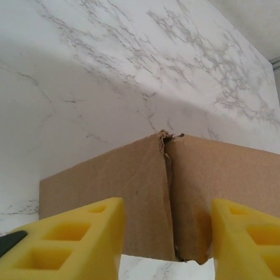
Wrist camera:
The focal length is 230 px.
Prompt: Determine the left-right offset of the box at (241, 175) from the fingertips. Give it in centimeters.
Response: 4.1 cm to the right

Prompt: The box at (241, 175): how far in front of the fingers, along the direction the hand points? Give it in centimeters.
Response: 3.4 cm

